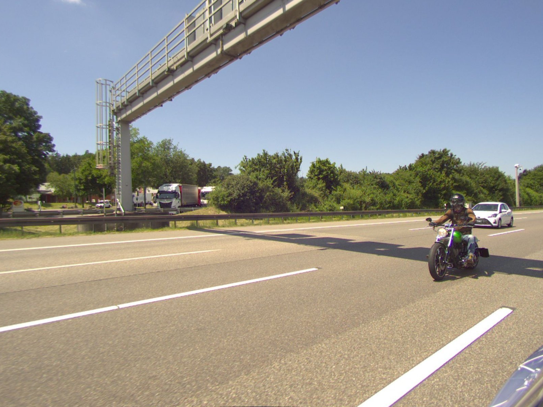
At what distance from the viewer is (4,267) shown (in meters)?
7.29

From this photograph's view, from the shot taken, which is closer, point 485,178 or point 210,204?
point 210,204

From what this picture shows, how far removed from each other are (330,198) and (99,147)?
24.2 meters

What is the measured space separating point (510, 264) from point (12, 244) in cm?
1482

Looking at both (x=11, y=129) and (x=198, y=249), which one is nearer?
(x=198, y=249)

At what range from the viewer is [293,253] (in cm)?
933

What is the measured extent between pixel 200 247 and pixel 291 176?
24392mm

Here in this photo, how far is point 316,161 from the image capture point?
40.2 metres

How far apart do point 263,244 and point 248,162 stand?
2057 cm

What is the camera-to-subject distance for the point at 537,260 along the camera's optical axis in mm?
8864

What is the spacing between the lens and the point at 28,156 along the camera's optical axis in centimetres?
4638

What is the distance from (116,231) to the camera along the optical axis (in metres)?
16.6

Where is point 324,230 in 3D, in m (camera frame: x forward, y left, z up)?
(17.22, -2.69, -1.30)

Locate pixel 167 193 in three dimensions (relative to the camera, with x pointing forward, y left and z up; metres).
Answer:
(41.75, 13.01, 1.16)

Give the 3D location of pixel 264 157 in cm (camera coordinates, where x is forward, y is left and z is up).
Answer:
(3168, 66, 415)

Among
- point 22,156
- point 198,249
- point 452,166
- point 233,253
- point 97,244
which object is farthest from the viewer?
point 452,166

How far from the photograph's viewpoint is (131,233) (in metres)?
15.3

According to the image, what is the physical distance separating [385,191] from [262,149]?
19.7 metres

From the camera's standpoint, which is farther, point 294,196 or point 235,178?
point 294,196

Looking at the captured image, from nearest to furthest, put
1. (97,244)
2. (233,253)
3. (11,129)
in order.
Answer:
(233,253) < (97,244) < (11,129)

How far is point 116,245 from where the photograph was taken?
436 inches

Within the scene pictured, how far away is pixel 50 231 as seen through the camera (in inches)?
649

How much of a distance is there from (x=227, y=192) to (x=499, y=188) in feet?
219
